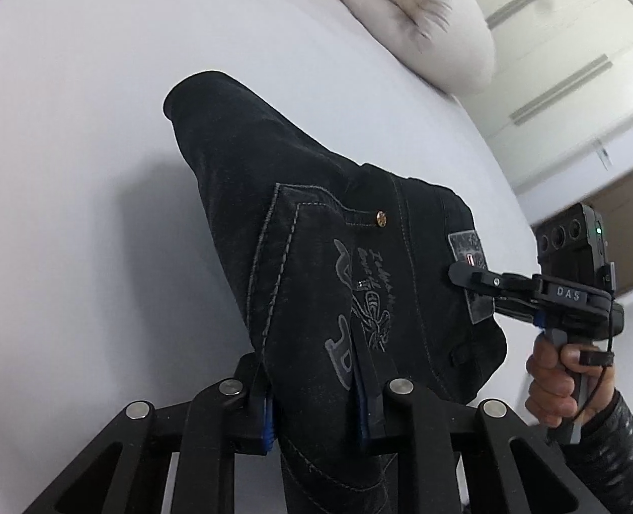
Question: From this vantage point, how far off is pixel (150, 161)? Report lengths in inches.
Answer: Roughly 8.3 inches.

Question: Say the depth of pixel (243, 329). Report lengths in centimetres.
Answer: Roughly 21.4 centimetres.

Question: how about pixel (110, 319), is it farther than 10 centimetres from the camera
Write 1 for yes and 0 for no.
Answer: 1

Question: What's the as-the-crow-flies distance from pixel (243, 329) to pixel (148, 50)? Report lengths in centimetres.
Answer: Roughly 30.5 centimetres.

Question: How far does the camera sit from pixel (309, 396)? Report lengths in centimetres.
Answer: Roughly 9.6 centimetres.

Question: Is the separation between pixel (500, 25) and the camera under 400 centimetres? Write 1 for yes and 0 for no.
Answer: 1

